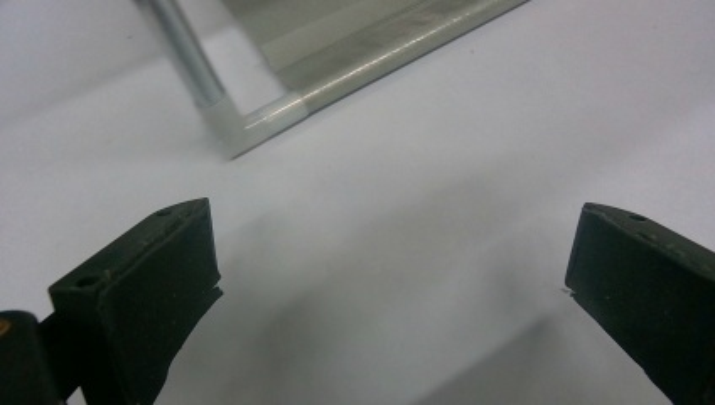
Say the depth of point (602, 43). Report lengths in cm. Approximately 15.2 cm.
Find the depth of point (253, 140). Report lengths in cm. Approximately 14.3 cm.
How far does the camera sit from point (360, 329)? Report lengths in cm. Depth: 10.9 cm.
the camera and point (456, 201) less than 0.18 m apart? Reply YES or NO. YES
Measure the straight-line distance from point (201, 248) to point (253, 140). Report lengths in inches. approx 2.8 in
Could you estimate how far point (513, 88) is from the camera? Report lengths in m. It's about 0.145 m away.
